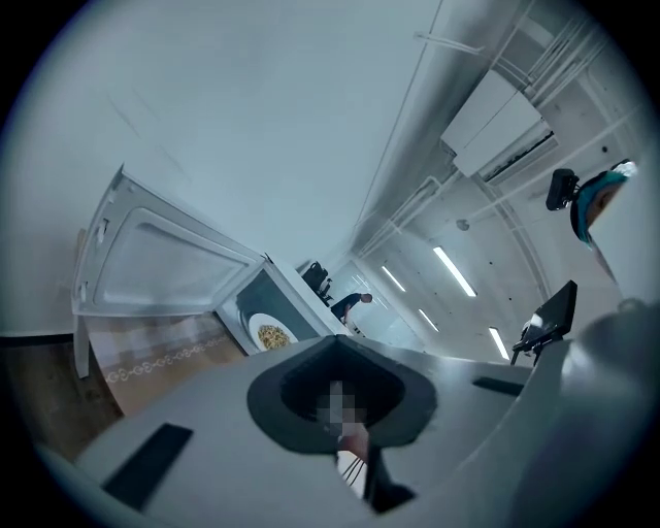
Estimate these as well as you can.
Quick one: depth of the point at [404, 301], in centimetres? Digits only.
568.2
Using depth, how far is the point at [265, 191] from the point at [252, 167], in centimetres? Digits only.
15.9
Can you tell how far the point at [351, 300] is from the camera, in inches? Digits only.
119.5
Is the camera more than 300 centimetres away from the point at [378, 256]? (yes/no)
Yes.
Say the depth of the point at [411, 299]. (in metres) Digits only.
5.443
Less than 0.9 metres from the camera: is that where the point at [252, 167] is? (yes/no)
Yes.
